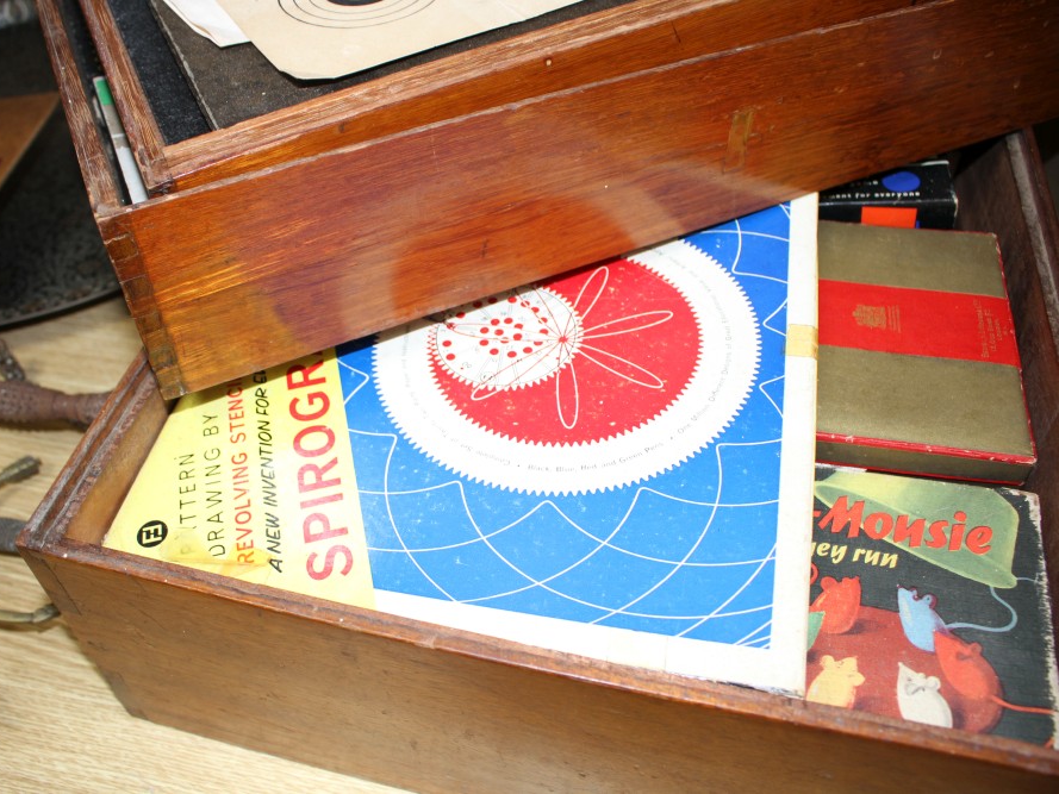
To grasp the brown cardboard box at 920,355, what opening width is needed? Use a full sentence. A gripper closing on the brown cardboard box at 920,355 needs an opening of about 10.0 centimeters.
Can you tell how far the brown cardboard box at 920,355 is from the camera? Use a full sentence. The brown cardboard box at 920,355 is at a depth of 73.7 centimeters.
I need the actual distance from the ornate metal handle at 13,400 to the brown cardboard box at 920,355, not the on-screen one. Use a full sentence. The actual distance between the ornate metal handle at 13,400 and the brown cardboard box at 920,355 is close to 46.0 centimeters.
